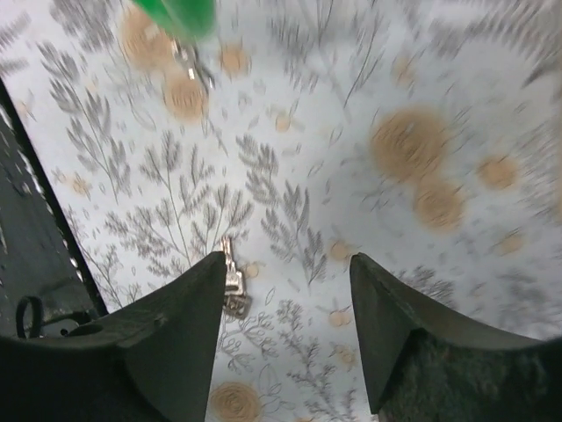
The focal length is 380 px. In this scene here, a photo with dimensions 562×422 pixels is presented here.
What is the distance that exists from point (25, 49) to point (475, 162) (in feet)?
0.96

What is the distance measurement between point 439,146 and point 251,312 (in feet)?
0.54

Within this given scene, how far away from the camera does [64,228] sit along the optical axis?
272mm

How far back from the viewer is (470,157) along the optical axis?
224 millimetres

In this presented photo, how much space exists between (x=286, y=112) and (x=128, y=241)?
0.460 ft

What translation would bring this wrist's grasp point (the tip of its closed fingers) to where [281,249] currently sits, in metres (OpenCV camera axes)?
(-0.002, 0.005, 0.102)

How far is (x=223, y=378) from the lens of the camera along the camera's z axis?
276mm

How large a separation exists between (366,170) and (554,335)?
0.16 m

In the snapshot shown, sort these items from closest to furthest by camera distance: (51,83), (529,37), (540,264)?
(529,37), (540,264), (51,83)

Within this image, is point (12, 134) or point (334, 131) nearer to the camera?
point (334, 131)

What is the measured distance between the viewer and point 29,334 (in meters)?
0.28

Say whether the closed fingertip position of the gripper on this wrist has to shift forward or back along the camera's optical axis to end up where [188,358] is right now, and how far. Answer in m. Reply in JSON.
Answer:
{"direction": "back", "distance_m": 0.053}

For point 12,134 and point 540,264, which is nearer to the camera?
point 540,264

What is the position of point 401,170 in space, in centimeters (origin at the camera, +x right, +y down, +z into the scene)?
(7.4, -2.4, 23.1)

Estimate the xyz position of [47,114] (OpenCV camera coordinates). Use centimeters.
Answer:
(-15.6, -6.4, 25.6)

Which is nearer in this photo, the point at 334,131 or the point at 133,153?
the point at 334,131

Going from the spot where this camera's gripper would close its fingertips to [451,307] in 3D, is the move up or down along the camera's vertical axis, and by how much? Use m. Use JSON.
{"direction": "down", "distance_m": 0.043}

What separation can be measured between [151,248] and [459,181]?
206mm

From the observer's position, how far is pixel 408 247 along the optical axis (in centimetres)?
23.9

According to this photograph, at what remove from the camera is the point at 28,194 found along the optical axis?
10.56 inches

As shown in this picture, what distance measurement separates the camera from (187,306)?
96 millimetres

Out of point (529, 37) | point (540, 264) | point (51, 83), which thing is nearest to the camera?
point (529, 37)

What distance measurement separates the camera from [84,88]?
249 mm

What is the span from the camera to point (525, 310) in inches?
9.31

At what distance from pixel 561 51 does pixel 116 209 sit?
0.947 feet

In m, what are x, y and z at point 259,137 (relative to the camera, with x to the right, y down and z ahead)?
(-0.013, -0.046, 0.239)

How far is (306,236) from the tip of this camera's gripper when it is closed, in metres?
0.10
